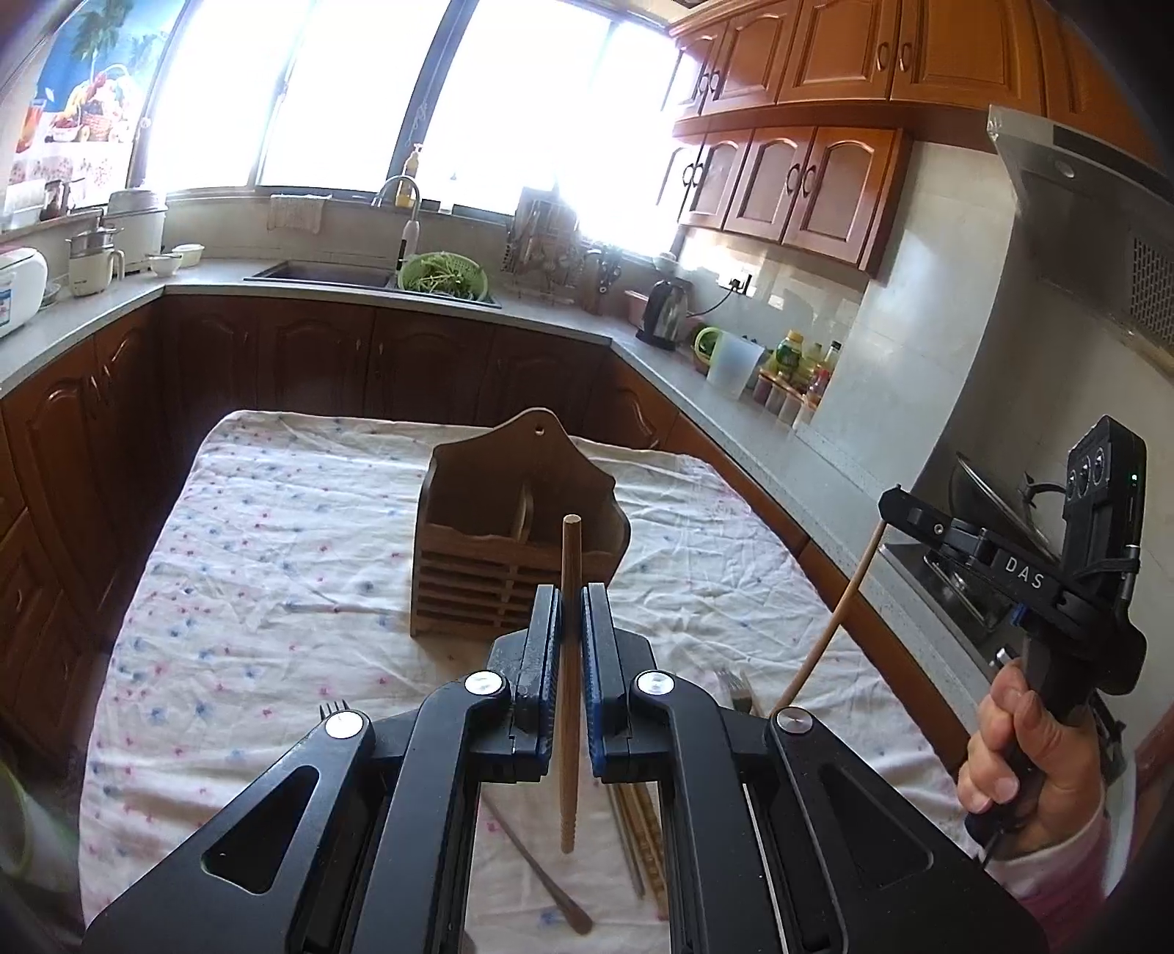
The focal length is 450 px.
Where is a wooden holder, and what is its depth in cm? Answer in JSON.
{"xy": [499, 492], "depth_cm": 34.5}
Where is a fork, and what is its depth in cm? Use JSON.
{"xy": [735, 684], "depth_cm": 38.7}
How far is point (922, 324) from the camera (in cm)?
70.4
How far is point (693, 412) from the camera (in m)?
0.969
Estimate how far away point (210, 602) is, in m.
0.284
